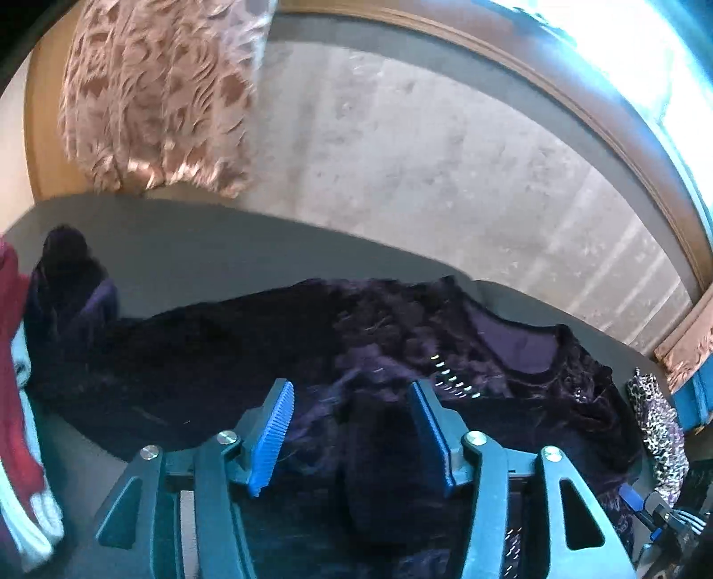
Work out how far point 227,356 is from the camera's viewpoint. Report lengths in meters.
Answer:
Maybe 0.171 meters.
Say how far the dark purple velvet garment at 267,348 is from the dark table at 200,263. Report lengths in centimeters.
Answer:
About 12.8 centimeters apart.
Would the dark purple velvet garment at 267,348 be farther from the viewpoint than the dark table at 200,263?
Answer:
No
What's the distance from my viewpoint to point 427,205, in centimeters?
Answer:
Point 427,205 sits about 45.3 centimeters away.
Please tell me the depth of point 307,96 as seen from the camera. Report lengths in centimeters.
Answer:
About 34.5 centimeters from the camera.
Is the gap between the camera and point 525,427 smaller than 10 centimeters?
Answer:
No
